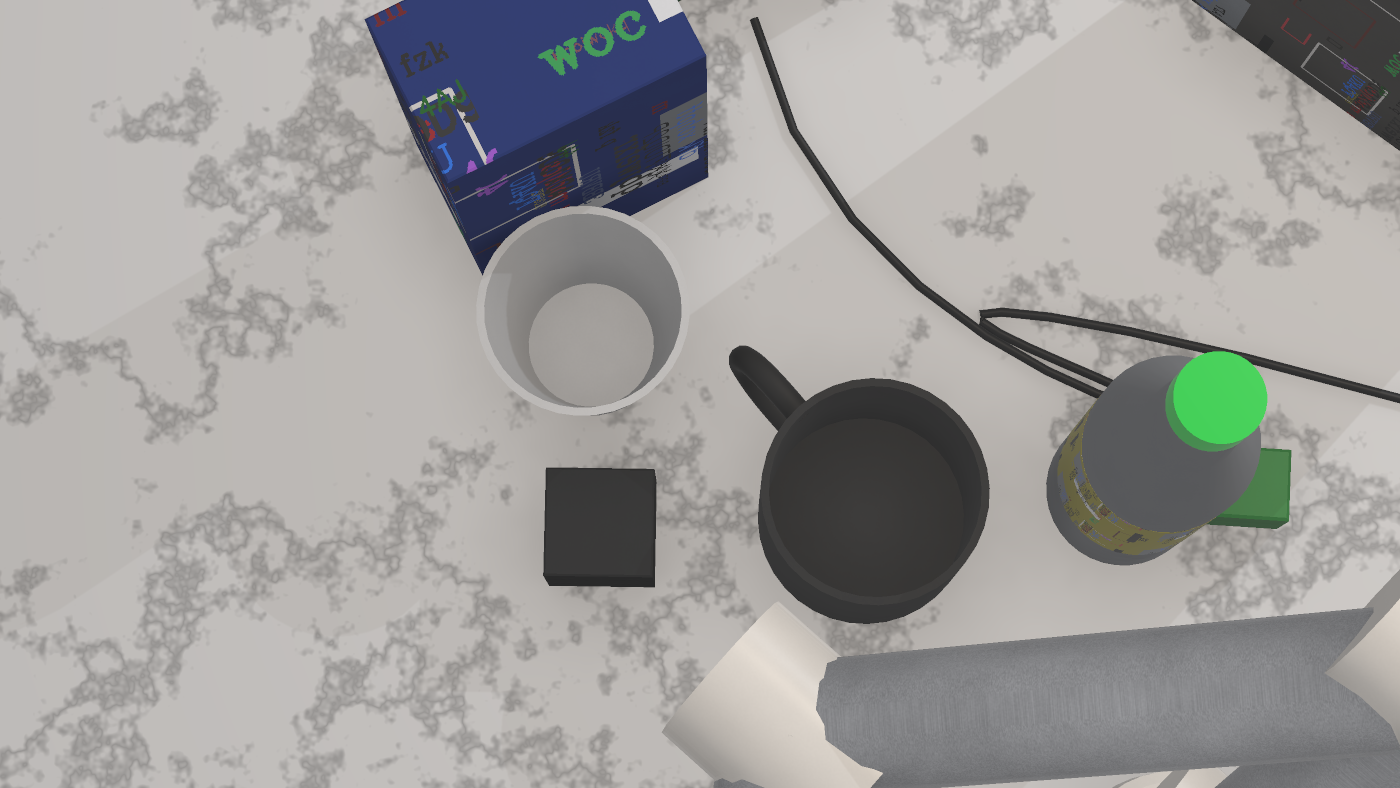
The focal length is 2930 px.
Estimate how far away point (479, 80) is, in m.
1.00
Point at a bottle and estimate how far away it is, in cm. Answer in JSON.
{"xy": [1158, 456], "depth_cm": 98.6}
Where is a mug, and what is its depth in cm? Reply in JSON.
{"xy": [864, 492], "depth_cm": 115.8}
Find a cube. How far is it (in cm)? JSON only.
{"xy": [600, 527], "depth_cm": 111.8}
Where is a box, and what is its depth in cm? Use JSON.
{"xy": [547, 105], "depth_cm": 100.2}
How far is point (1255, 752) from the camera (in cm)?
90.9
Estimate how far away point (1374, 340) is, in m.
1.17
